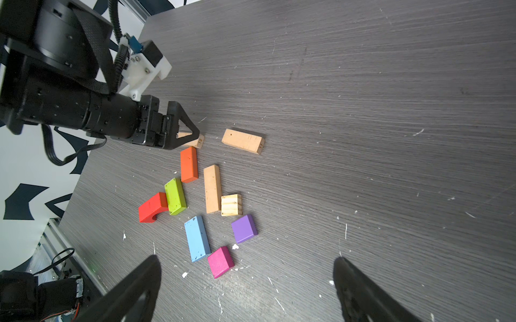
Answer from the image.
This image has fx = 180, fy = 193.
Which side of the image centre has room free of the green block at (176, 201), left or right?
Right.
In standard pixel coordinates, does the purple cube at (244, 229) have a smaller x-coordinate than the red block at (154, 206)?
No.
If the camera panned right, would the green block at (176, 201)'s distance from the centre of the view grow?
Yes.
If the photo were read like a map with north at the top, which of the magenta cube at (219, 259) or the green block at (176, 201) would be further north?
The green block.
Asked to hand over the left-hand one of the two as seen in the picture, which would you give, the red block at (154, 206) or the purple cube at (244, 229)?
The red block.
If y increases upward from the bottom of the image, is the y of the magenta cube at (219, 259) minus the y of the red block at (154, 206) negative or positive?
Negative.
